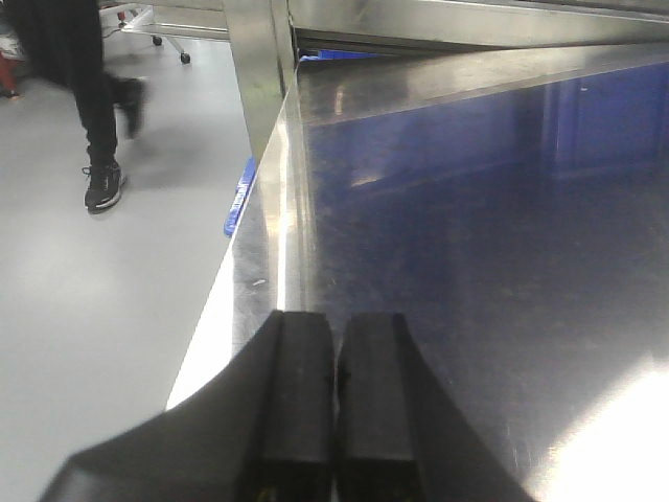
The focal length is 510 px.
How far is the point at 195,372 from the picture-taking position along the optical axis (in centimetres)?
22.7

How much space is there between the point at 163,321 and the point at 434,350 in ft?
4.217

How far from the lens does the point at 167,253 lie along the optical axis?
160.2cm

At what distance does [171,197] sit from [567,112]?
165.0 cm

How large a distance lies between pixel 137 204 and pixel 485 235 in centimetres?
168.7

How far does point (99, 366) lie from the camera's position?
1.306m

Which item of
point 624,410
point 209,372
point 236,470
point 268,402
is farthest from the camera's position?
point 209,372

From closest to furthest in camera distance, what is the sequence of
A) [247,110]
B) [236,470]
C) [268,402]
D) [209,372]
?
[236,470] < [268,402] < [209,372] < [247,110]

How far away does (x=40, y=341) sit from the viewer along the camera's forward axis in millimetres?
1381

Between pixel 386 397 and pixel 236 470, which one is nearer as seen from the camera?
pixel 236 470

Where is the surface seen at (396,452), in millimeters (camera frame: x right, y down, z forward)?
(10, 30, 70)

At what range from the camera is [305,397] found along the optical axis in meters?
0.085

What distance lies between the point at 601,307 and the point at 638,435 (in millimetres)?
111

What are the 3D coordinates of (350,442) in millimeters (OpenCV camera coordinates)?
(4, 30, 73)

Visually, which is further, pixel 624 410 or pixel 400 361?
pixel 624 410

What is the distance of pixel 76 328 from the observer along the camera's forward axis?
140.2cm

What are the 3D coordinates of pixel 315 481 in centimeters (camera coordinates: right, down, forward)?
(-0.1, 3.5, 7.3)

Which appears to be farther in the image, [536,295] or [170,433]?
[536,295]

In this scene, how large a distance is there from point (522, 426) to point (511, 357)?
0.050 metres

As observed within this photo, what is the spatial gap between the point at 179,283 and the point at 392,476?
58.33 inches

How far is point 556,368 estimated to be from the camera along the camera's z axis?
0.187 metres

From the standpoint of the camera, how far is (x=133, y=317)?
1.409m

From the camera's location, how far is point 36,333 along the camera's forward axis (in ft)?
4.611
